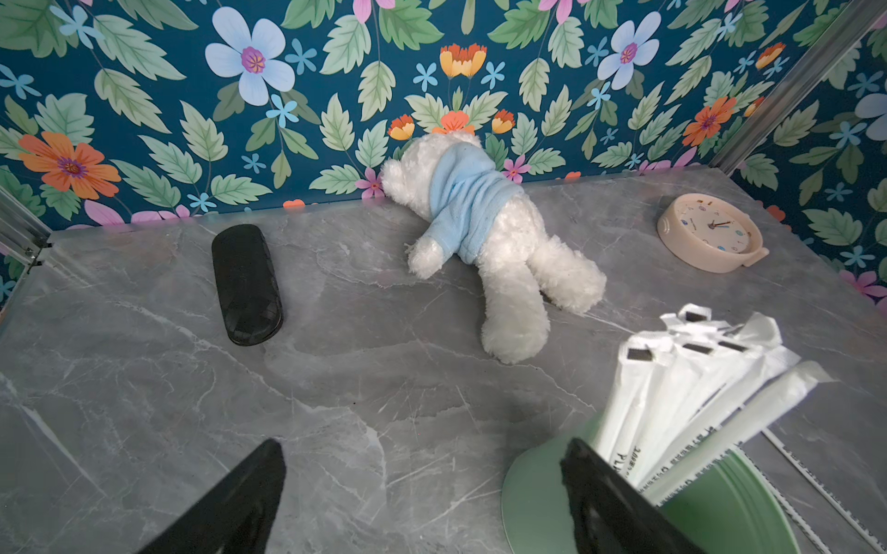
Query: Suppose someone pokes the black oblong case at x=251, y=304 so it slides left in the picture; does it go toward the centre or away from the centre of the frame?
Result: Away from the centre
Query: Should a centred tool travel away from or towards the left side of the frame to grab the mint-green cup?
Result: Away from
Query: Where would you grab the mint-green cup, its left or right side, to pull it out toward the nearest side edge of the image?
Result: Right
